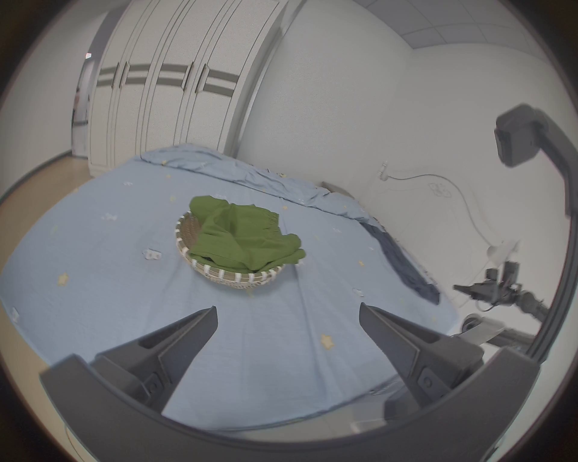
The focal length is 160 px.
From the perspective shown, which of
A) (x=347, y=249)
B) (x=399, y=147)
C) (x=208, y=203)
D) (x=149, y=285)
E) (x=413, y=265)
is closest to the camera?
(x=149, y=285)

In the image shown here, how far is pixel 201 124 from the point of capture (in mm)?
1009

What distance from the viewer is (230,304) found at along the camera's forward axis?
29.4cm

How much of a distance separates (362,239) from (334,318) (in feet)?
2.04

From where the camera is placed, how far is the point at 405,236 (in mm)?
1125

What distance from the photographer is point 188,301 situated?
0.26 metres

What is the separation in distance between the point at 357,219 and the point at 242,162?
0.94 meters

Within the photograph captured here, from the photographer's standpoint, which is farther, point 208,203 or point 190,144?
point 190,144

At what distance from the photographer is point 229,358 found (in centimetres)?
20.8

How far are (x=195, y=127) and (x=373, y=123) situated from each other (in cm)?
204.1

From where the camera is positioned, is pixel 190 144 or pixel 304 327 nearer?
pixel 304 327

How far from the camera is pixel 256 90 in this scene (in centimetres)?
127.2

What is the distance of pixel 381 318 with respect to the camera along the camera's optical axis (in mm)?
69

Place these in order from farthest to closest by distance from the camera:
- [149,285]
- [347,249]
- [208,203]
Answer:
[347,249] > [208,203] > [149,285]

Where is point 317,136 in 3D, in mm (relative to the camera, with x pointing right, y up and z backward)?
(342, 1130, -1673)

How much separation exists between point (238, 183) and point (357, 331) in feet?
2.82

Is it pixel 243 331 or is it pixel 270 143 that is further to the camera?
pixel 270 143

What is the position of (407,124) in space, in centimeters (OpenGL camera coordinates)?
(126.9, 114.0, -120.5)

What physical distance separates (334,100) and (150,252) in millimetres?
2114

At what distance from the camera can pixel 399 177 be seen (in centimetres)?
126.3

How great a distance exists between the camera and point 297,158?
179.7cm

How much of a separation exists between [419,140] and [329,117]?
1.02m

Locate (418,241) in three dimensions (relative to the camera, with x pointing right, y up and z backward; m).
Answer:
(1.019, -0.078, -1.008)
